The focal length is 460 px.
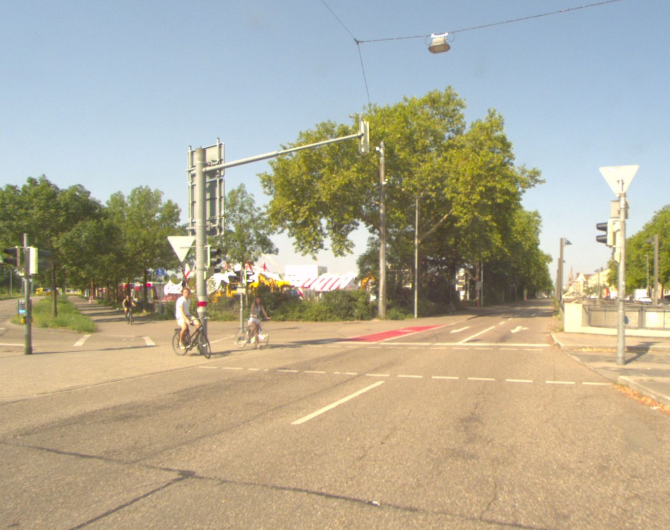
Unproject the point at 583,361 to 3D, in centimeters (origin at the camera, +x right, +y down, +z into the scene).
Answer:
(638, 242, 1072)

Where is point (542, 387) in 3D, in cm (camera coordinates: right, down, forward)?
(396, 230, 805)

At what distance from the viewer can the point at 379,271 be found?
32.4m

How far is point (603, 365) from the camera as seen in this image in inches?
393

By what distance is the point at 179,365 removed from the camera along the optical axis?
12.6m

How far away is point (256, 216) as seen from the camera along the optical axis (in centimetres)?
2997

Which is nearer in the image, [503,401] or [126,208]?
[503,401]

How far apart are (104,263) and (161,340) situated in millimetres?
18607

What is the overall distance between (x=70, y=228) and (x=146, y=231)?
625 centimetres

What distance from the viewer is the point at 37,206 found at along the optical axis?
95.1ft

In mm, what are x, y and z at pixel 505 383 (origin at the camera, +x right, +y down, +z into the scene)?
(3360, 2308, 8427)

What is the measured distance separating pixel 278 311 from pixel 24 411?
21999 mm

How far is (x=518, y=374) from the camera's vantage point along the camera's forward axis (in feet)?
30.8

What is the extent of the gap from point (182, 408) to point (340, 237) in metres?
23.8

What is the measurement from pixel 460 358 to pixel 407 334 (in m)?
7.83

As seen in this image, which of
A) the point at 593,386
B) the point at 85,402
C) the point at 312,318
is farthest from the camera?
the point at 312,318

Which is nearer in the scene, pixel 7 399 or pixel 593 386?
pixel 593 386

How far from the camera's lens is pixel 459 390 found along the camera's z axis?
8.17 meters

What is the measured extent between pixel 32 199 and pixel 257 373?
79.7ft

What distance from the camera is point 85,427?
680 centimetres

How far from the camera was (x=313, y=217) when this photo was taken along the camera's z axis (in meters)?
31.8

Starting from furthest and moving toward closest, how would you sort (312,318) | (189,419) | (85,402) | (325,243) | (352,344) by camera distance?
(325,243), (312,318), (352,344), (85,402), (189,419)

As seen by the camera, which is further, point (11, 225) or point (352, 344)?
point (11, 225)
